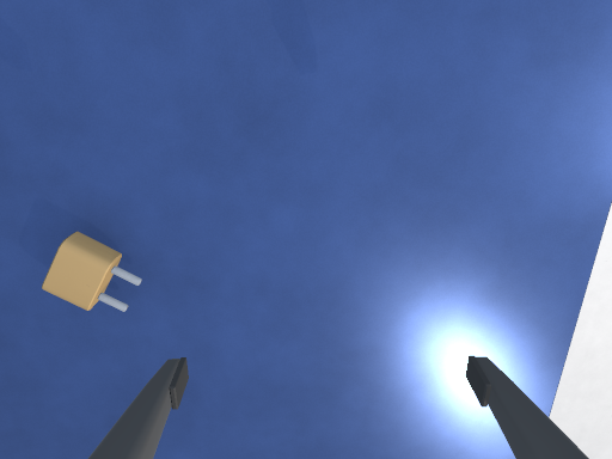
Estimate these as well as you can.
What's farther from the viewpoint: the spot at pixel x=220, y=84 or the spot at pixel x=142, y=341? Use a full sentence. Of the spot at pixel x=220, y=84 and the spot at pixel x=142, y=341, the one with the larger depth is the spot at pixel x=142, y=341.
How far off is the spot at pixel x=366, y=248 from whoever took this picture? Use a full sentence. The spot at pixel x=366, y=248 is at a depth of 247 mm.
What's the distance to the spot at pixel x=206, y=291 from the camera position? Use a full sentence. The z-distance from the camera to the spot at pixel x=206, y=291 is 256 mm.
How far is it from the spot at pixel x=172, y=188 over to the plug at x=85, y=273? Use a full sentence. Between the spot at pixel x=172, y=188 and the plug at x=85, y=273, the distance is 63 mm.
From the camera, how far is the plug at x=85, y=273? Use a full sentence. The camera is separated from the plug at x=85, y=273 by 229 mm.
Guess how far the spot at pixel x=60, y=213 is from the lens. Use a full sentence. The photo places the spot at pixel x=60, y=213 at a depth of 240 mm.
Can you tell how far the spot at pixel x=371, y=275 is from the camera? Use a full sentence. From where the picture was taken, the spot at pixel x=371, y=275 is about 253 mm away.
